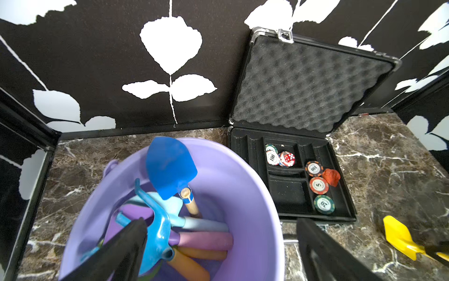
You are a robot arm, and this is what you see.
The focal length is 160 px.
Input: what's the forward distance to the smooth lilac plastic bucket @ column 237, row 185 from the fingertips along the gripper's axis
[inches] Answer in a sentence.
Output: Looking down the gripper's axis, the fingertips are behind the smooth lilac plastic bucket @ column 237, row 185 by 4.6 in.
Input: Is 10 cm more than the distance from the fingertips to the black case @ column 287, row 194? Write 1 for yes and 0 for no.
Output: 0
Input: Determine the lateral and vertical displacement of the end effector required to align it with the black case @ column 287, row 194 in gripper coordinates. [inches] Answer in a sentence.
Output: The in-plane displacement from the gripper axis to the black case @ column 287, row 194 amounts to 6.3 in to the right and 7.8 in down.
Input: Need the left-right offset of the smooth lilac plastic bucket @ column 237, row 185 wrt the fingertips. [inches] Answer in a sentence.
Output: The side offset from the fingertips to the smooth lilac plastic bucket @ column 237, row 185 works out to 1.0 in to the right.
